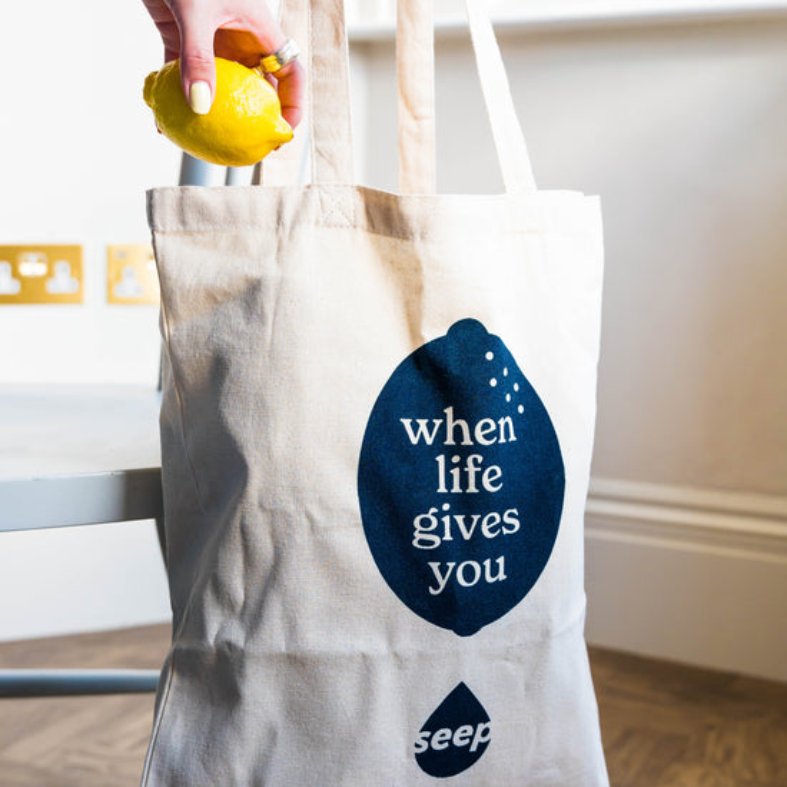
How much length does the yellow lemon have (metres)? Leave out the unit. 0.10
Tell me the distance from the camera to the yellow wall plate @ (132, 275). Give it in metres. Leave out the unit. 2.06
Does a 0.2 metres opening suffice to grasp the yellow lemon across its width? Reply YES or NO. YES.
